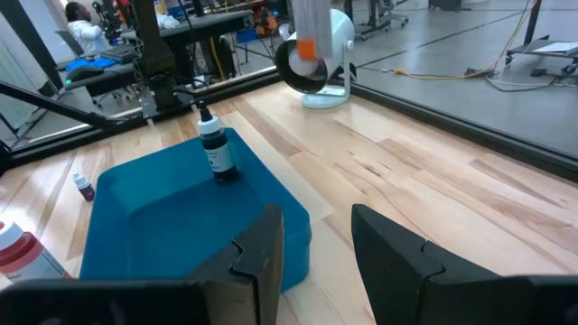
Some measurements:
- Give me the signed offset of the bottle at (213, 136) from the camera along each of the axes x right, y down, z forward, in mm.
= [-101, -37, 390]
